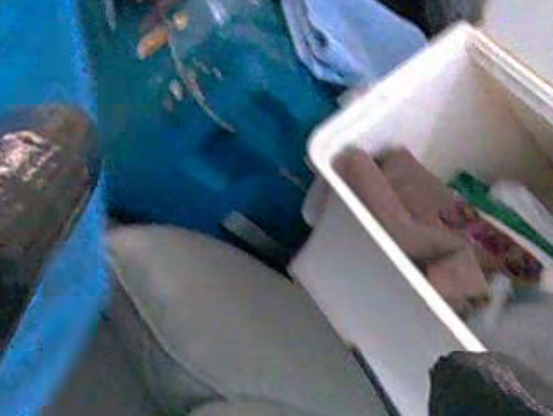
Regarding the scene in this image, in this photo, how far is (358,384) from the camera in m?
0.569

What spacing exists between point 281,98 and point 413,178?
0.165 m

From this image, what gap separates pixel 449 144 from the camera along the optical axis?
683mm

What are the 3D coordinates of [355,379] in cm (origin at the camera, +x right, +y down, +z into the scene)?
(6.5, 14.3, 57.3)

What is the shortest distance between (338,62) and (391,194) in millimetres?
174

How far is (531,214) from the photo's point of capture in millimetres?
646

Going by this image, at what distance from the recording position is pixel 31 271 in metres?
0.069

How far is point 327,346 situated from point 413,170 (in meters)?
0.180

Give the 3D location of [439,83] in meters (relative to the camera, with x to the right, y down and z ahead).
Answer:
(0.147, -0.113, 0.657)

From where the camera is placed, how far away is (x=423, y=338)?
1.707ft

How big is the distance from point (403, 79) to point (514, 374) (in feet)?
1.891

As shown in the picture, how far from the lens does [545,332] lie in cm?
55.3

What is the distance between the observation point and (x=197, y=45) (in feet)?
2.378

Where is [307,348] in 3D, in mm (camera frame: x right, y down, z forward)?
(25, 119, 581)

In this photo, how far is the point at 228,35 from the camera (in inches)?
28.01

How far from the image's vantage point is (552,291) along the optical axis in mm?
601

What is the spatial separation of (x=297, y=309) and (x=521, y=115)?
0.273m

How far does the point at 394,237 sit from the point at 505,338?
0.116 m
